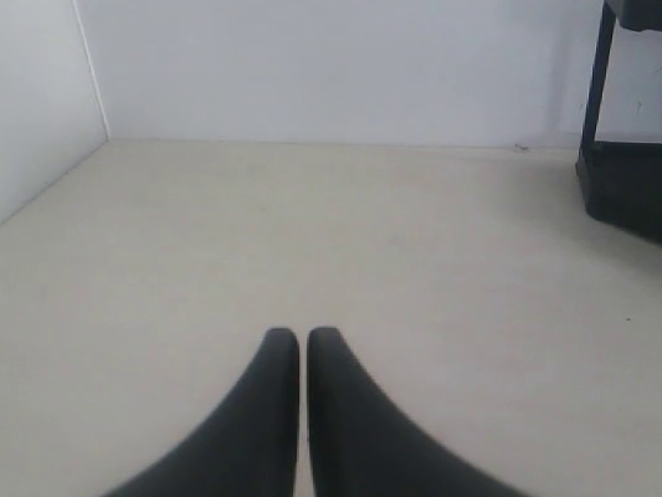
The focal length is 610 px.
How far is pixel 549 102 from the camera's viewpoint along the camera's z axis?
0.66 m

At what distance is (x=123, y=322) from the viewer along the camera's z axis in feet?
1.51

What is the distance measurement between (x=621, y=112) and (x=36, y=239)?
1.955 ft

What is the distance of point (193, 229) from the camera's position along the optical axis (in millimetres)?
577

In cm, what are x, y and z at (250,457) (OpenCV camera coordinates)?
(-0.9, 2.4, 7.1)

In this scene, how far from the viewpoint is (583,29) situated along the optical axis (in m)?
0.61

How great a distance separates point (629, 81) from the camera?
2.038ft

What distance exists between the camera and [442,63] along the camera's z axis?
2.160 feet

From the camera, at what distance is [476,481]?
2.67 inches

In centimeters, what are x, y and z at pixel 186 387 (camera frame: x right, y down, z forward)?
(-9.4, 9.0, 39.9)

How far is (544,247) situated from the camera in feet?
1.68

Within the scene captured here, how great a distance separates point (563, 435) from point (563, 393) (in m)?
0.03

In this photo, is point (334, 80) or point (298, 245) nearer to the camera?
point (298, 245)

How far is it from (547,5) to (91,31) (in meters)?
0.52

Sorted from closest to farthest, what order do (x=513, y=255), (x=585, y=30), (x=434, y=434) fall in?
(x=434, y=434)
(x=513, y=255)
(x=585, y=30)

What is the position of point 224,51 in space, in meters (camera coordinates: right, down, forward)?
(-0.124, -0.229, 0.704)

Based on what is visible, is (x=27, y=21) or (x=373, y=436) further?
(x=27, y=21)

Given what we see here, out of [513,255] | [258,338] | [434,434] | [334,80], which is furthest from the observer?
[334,80]

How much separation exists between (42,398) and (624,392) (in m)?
0.36

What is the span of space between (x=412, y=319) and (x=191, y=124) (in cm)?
45.2

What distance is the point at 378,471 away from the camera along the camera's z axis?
2.68 inches

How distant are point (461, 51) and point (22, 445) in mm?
537

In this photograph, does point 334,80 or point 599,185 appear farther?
point 334,80
